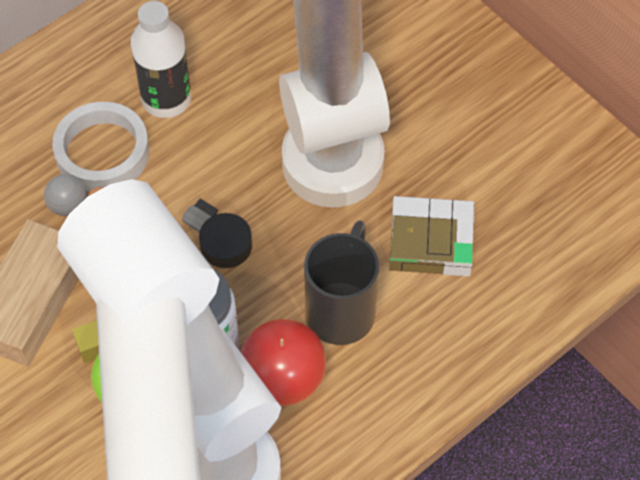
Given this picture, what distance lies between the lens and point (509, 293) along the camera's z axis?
4.733ft

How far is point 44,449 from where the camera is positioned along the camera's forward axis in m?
1.360

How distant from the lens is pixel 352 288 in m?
1.441

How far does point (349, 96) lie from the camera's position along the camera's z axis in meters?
1.374

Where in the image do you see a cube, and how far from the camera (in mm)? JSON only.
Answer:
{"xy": [87, 341], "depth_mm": 1386}

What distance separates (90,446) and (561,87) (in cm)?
63.3

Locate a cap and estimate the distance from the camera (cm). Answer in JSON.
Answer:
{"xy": [225, 240], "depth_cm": 144.8}

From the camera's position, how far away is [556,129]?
5.054ft

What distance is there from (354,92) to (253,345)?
259 millimetres

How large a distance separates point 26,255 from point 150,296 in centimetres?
55.1

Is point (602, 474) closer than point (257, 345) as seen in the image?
No

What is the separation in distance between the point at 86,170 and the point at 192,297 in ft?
1.922

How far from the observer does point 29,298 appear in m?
1.392

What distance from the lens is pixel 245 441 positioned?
1186mm

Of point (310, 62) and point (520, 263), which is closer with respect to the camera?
point (310, 62)

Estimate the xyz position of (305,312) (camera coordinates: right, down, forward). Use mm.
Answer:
(-14, 71, 1413)

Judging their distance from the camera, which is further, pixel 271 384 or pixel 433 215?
pixel 433 215

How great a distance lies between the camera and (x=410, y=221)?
4.765ft

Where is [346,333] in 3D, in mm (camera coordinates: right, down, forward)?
(26, 90, 1392)
